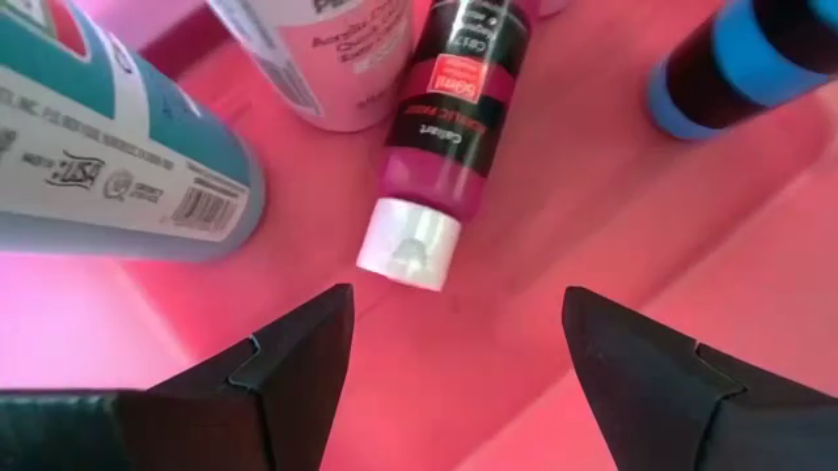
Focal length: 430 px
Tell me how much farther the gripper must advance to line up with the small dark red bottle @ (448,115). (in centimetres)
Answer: 2.4 centimetres.
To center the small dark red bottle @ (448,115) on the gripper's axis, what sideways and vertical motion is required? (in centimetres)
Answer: Left by 0.3 centimetres and up by 4.7 centimetres.
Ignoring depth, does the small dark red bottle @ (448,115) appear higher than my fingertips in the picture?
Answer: Yes.
